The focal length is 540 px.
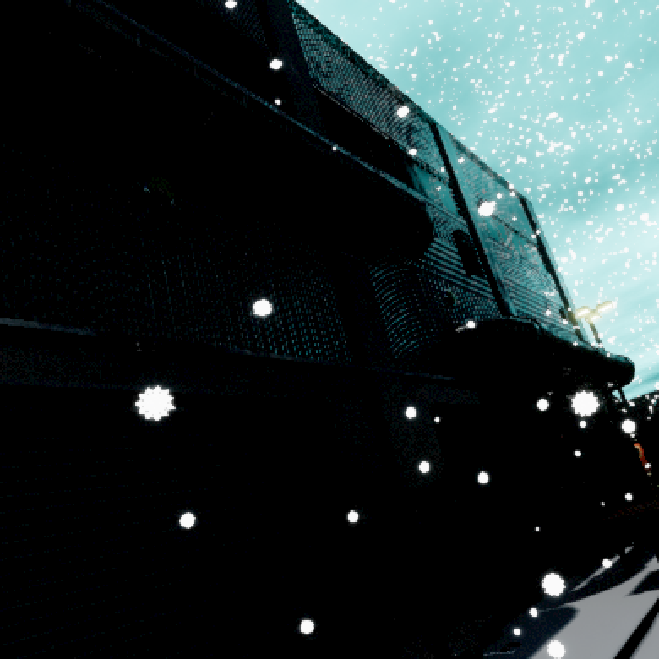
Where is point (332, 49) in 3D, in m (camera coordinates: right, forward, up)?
(0.19, 15.22, 7.58)

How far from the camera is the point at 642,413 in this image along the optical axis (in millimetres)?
38393

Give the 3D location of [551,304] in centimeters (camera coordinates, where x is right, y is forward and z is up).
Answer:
(913, 2129, 99)

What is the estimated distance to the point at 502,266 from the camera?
18.5 m

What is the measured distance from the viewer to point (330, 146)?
9.80 m

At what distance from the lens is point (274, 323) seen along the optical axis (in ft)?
27.7

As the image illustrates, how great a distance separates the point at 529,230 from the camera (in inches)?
939

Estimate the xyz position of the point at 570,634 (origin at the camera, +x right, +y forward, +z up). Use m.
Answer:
(3.80, 7.90, -4.77)

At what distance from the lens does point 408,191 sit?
460 inches

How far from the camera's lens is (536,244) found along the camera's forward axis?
23.7 metres

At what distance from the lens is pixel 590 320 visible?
85.1ft

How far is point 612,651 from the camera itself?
6.46m
